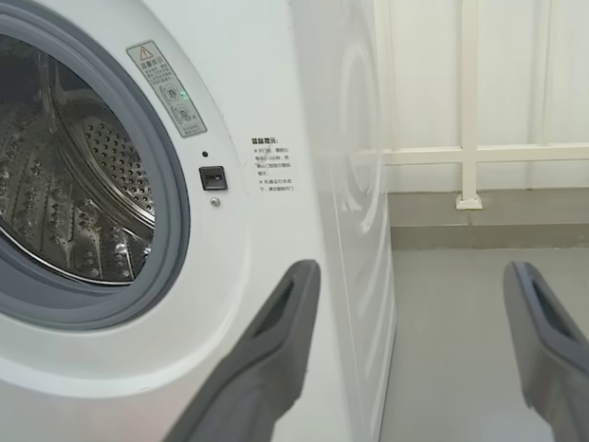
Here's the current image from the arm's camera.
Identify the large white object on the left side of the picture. It is a front-loading washing machine.
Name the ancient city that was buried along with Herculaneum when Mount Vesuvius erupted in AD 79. Pompeii
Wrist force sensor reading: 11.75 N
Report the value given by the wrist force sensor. 11.75 N
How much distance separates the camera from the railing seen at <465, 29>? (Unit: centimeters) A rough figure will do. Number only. 107
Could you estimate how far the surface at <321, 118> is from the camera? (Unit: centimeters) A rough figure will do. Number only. 39
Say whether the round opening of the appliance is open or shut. Open
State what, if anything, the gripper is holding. The gripper isn't holding anything.
